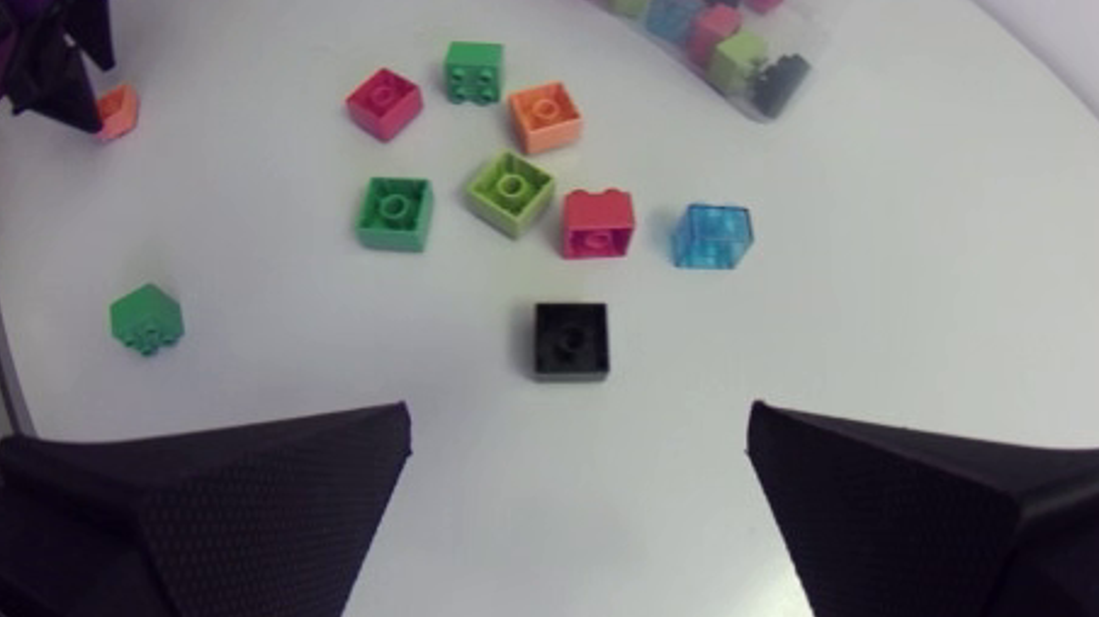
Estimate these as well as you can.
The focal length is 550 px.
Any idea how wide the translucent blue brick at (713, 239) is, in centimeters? It measures about 3.8 centimeters.
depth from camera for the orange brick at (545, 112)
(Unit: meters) Approximately 0.300 meters.
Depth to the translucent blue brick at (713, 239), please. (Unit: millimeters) 257 millimeters.
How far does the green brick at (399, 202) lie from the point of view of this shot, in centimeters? 26.3 centimeters from the camera.
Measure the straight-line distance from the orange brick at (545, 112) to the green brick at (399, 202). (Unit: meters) Around 0.096 meters.
